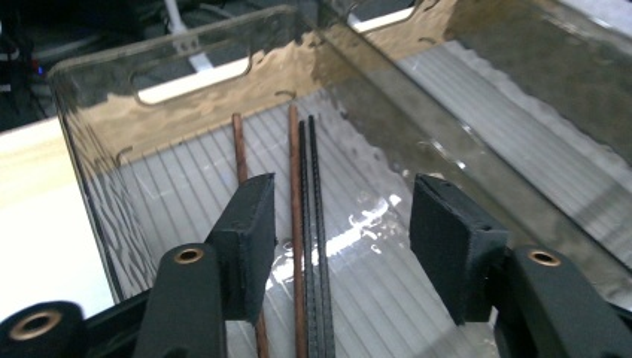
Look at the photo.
Input: Who's farther from the camera here, the point at (x=342, y=272) or the bin seen at (x=185, y=97)?
Output: I'd go with the bin seen at (x=185, y=97).
Input: So how far away from us is the point at (x=248, y=134) in this picture, in mm?
Output: Its depth is about 251 millimetres.
Input: How far does the point at (x=169, y=134) lie from the point of view of this shot, in mm?
Output: The depth is 238 millimetres.
Input: Could you estimate how far the point at (x=185, y=106) is from the camera, in mm?
Output: It's about 234 millimetres away.
